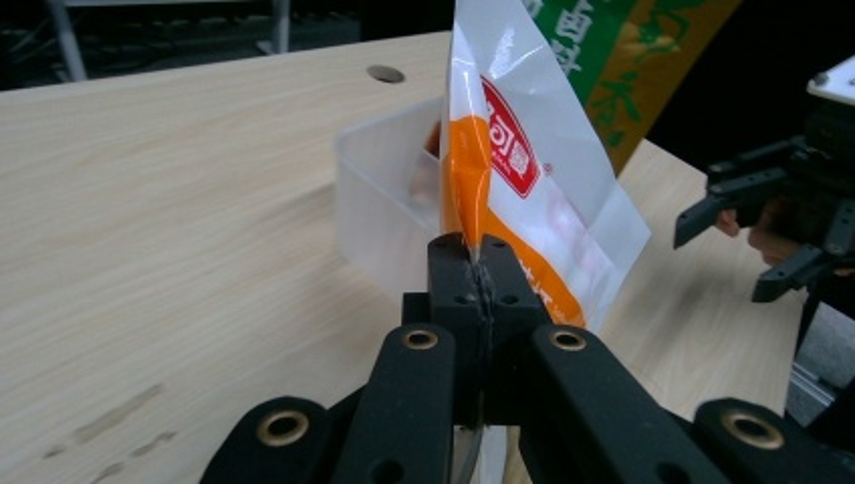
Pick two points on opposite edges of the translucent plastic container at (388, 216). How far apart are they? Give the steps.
True size ~ 12.2 cm
Opposite edges: (385, 293), (388, 115)
Size in the image = sqrt((388 - 385)**2 + (293 - 115)**2) = 178 px
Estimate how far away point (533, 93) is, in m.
0.144
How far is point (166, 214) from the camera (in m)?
0.311
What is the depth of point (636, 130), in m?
0.313
